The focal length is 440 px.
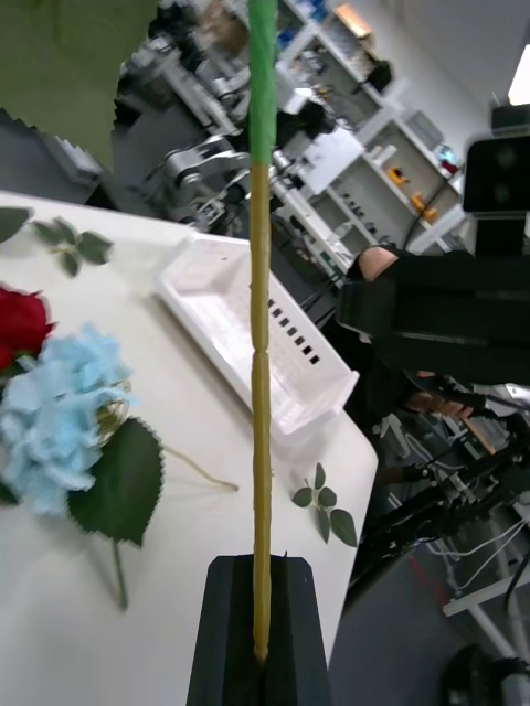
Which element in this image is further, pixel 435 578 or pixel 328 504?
pixel 435 578

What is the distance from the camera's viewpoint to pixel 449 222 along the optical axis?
4899mm

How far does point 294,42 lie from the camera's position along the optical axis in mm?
5132

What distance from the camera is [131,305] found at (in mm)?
648

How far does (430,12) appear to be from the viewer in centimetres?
427.0

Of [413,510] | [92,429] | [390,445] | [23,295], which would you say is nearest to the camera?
[92,429]

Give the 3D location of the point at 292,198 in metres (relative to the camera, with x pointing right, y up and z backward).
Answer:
(0.210, 1.111, -3.088)

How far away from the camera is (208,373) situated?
2.255 feet

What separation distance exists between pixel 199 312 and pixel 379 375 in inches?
33.95

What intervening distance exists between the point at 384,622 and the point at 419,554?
31.90 inches

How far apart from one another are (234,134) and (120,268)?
71.08 inches

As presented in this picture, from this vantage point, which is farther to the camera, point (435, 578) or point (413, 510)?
point (435, 578)

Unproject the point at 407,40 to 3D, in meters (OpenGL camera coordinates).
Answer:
(1.632, 3.525, -4.808)

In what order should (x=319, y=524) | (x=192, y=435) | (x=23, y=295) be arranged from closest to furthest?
1. (x=23, y=295)
2. (x=192, y=435)
3. (x=319, y=524)

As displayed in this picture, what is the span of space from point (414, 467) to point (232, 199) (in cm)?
147.8

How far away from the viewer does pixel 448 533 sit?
94.3cm

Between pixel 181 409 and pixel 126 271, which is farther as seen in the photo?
pixel 126 271

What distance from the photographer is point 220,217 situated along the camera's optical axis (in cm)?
203.2

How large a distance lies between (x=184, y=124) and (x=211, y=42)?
1002 mm

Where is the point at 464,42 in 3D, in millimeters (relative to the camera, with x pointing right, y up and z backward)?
(1975, 3054, -4194)

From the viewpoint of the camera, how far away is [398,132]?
16.698 feet

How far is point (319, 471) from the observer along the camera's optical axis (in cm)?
68.7

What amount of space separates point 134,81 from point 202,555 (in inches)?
199.33
